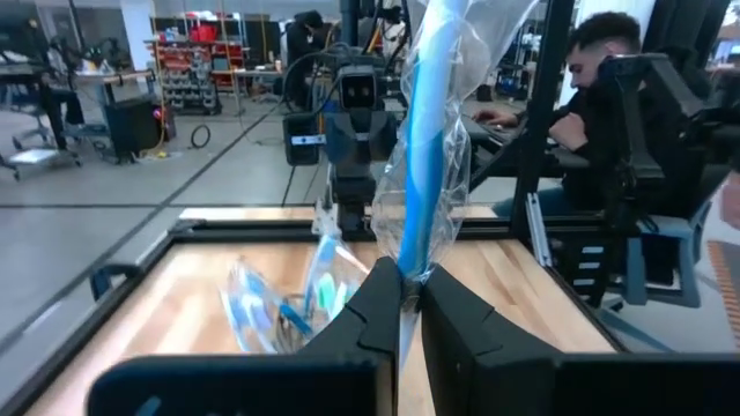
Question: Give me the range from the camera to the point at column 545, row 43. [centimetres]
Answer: Approximately 63.1 centimetres.

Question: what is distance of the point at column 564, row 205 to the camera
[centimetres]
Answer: Approximately 89.9 centimetres.

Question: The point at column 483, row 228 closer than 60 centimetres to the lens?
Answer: Nope.

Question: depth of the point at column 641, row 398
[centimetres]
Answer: Approximately 3.6 centimetres.

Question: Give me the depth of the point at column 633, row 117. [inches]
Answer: Approximately 29.7 inches.

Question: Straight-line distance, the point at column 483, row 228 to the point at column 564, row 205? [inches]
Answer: Approximately 9.2 inches.

